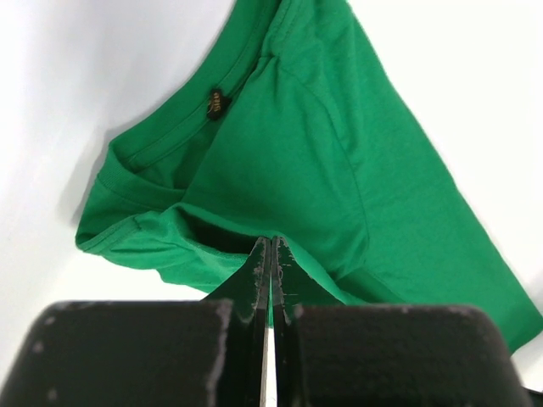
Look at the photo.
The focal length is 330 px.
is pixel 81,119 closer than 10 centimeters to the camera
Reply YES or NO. NO
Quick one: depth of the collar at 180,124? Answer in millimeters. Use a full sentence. The camera sees the collar at 180,124 at a depth of 204 millimeters.
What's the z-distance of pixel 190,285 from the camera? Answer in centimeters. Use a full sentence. Looking through the camera, pixel 190,285 is about 26 centimeters away.
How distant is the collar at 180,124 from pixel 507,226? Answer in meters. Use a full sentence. Measured point to point, pixel 507,226 and the collar at 180,124 are 0.36 meters apart.
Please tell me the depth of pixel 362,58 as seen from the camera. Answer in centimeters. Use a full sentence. The z-distance from the camera to pixel 362,58 is 22 centimeters.
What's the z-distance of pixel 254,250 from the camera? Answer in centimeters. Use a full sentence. The range from the camera to pixel 254,250 is 13 centimeters.
